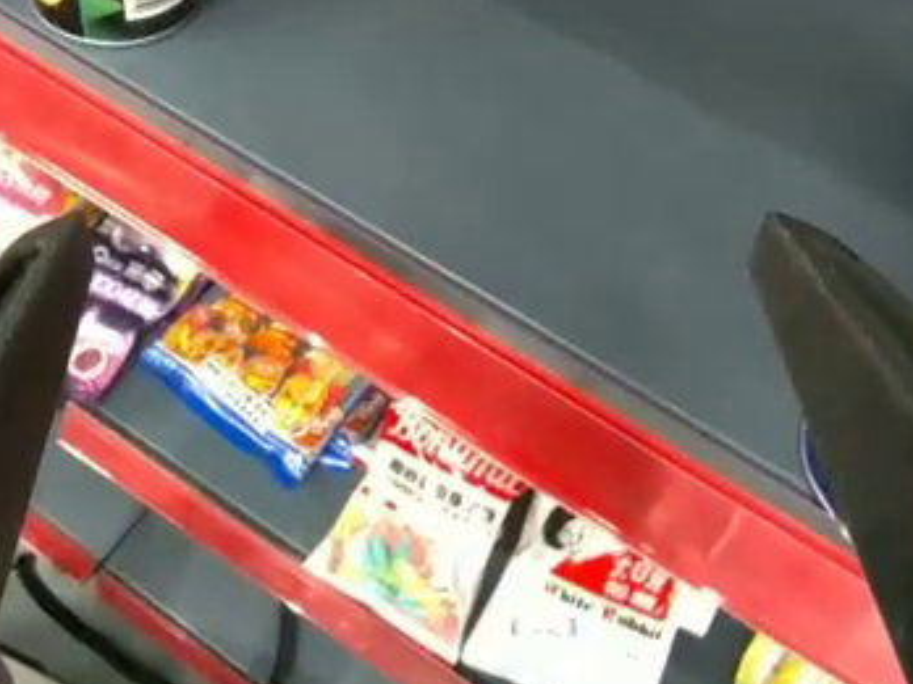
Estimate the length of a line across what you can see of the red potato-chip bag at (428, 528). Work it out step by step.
True size ~ 10.8 cm
Edge pixels: (358, 490), (486, 561)
Size in the image = sqrt((486 - 358)**2 + (561 - 490)**2) = 146 px
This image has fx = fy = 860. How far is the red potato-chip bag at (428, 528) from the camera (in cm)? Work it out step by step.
Depth = focal length * true size / size in the image = 860 * 10.8 / 146 = 63.6 cm
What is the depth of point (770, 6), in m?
0.386
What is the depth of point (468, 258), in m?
0.288
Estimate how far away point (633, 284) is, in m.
0.289
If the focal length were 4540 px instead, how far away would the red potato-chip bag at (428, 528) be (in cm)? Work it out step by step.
Depth = focal length * true size / size in the image = 4540 * 10.8 / 146 = 335.8 cm
